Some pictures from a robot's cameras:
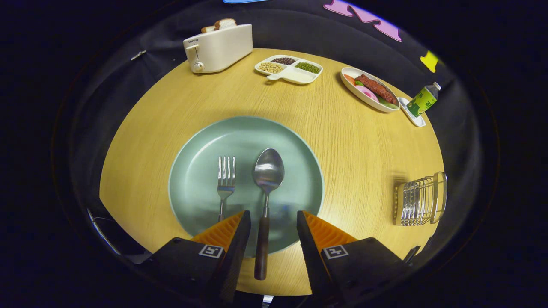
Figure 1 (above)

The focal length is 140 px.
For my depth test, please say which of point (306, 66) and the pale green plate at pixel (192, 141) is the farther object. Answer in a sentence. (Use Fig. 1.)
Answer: Of point (306, 66) and the pale green plate at pixel (192, 141), the camera is farther from point (306, 66).
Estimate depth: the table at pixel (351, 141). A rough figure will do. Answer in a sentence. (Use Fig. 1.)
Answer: The table at pixel (351, 141) lies at roughly 0.22 m from the camera.
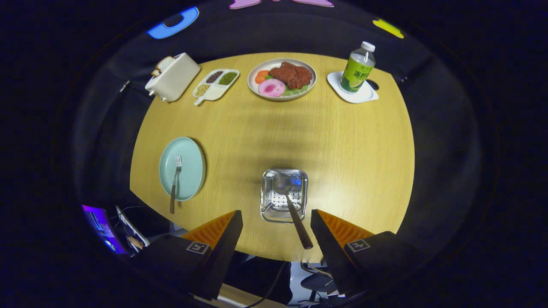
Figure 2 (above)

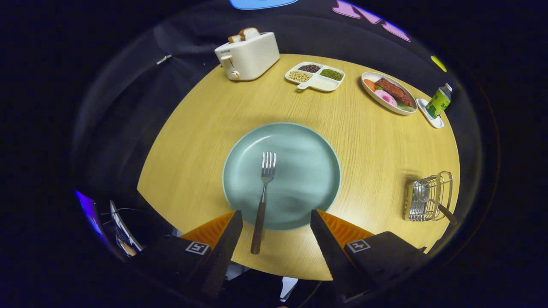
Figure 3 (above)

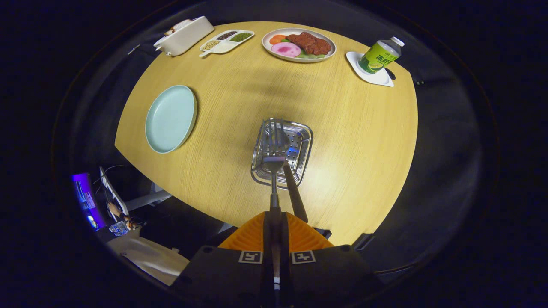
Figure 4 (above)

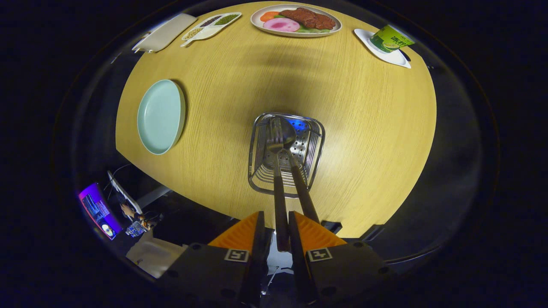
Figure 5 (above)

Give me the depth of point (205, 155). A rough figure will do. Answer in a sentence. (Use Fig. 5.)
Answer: The estimated depth of point (205, 155) from the camera is 0.27 m.
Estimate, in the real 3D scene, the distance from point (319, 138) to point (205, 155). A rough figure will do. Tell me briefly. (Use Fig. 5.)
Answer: Between point (319, 138) and point (205, 155), the distance is 0.22 m.
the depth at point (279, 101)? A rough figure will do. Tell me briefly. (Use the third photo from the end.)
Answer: The z-distance from the camera to point (279, 101) is 0.32 m.
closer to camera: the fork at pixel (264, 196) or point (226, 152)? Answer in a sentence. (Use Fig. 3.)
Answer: Comparing how far the fork at pixel (264, 196) and point (226, 152) are from the camera, the nearer is the fork at pixel (264, 196).
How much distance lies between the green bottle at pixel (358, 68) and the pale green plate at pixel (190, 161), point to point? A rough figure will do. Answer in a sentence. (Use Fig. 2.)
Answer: distance from the green bottle at pixel (358, 68) to the pale green plate at pixel (190, 161) is roughly 0.51 m
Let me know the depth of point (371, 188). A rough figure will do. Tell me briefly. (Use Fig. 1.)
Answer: The depth of point (371, 188) is 0.19 m.
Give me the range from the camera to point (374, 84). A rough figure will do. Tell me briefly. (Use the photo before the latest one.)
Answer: Looking through the camera, point (374, 84) is about 0.26 m away.
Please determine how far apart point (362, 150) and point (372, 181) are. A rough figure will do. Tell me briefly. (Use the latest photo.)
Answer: The 3D distance between point (362, 150) and point (372, 181) comes to 0.08 m.
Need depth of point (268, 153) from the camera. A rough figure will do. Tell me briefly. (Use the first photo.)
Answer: Point (268, 153) lies at roughly 0.19 m from the camera.
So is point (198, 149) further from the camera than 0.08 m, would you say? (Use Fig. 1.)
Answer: yep
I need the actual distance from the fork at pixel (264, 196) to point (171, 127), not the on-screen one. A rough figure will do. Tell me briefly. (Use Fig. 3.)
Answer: Straight-line distance, the fork at pixel (264, 196) to point (171, 127): 0.41 m.
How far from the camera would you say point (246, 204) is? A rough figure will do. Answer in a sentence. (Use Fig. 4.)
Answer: From the look of it, point (246, 204) is 0.30 m from the camera.
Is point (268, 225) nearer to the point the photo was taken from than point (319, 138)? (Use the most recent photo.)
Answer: nope
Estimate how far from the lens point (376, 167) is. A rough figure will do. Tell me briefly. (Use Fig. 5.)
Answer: From the lens, point (376, 167) is about 0.23 m away.
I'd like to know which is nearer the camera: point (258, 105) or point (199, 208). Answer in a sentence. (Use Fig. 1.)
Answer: Of point (258, 105) and point (199, 208), the lower depth value goes to point (199, 208).
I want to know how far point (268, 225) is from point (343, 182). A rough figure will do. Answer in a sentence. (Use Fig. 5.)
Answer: In the real scene, point (268, 225) and point (343, 182) are separated by 0.21 m, point to point.
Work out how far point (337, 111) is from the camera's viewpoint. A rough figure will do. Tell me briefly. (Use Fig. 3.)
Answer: Along the camera's viewing axis, point (337, 111) is 0.29 m out.
